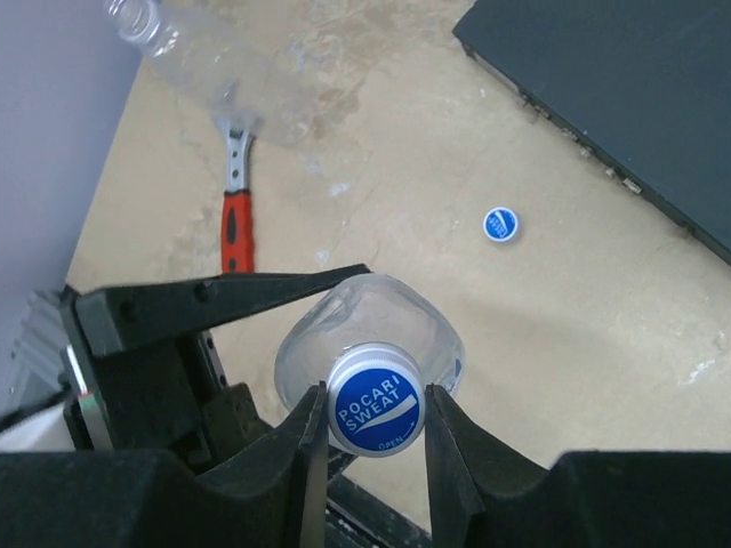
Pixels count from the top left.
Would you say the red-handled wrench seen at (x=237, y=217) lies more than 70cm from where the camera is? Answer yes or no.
No
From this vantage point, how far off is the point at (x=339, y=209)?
49.2cm
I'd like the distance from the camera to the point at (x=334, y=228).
49.3cm
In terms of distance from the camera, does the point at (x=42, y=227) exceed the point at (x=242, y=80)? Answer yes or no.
Yes
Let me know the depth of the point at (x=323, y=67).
50.7cm
